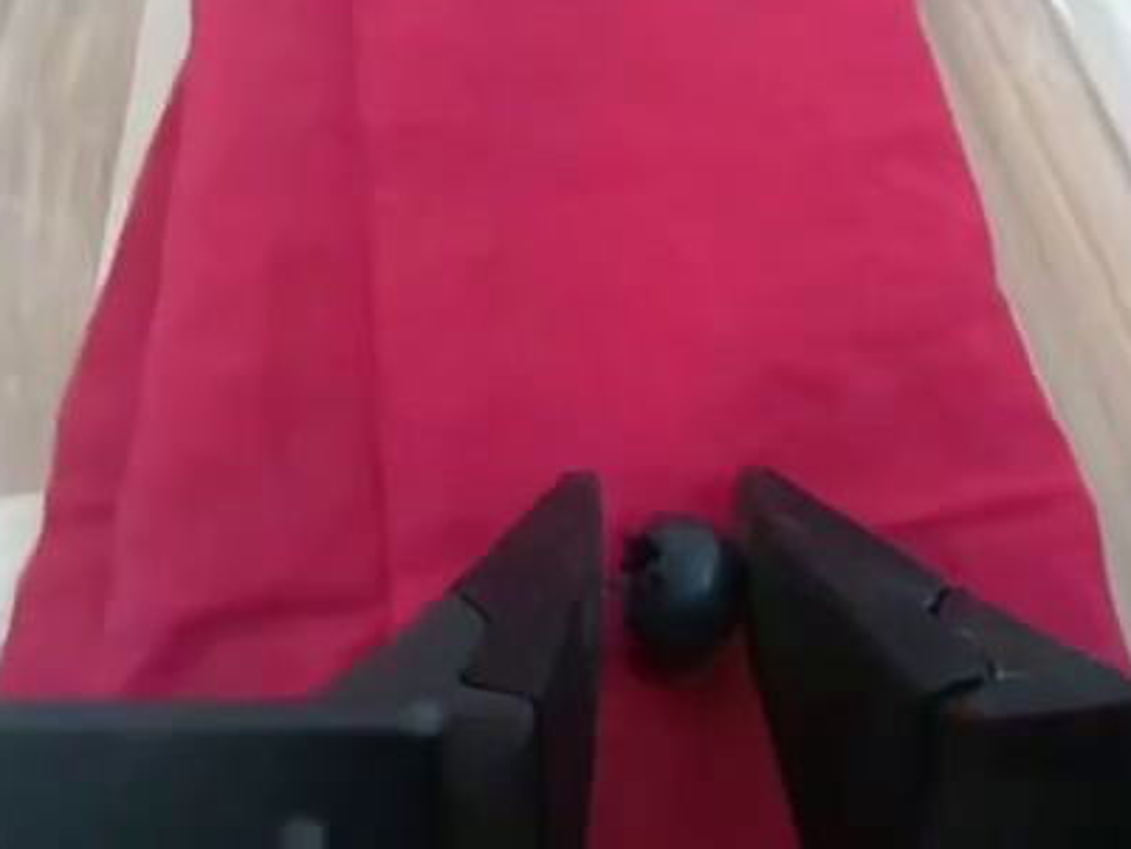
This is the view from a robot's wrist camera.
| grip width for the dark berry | 0.5 inches |
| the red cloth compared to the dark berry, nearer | the dark berry |
